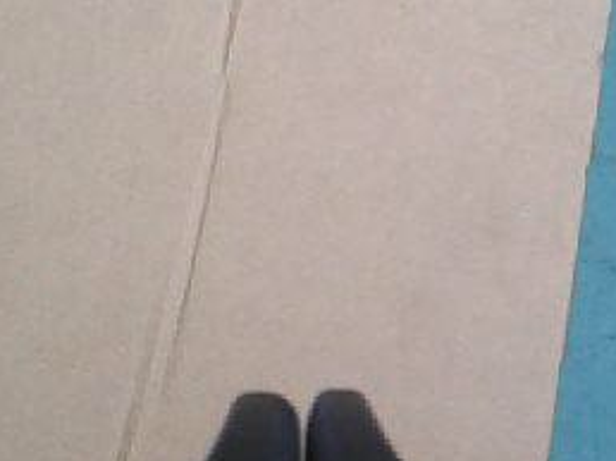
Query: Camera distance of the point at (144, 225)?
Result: The distance between the lens and the point at (144, 225) is 30.3 cm.
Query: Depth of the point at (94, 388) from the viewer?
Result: Seen from the camera, the point at (94, 388) lies at a depth of 29.2 cm.
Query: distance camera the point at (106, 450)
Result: Seen from the camera, the point at (106, 450) lies at a depth of 28.8 cm.
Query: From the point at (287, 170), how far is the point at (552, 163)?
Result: distance from the point at (287, 170) to the point at (552, 163) is roughly 7.0 cm
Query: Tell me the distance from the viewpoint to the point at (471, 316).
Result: The point at (471, 316) sits 30.0 cm from the camera.
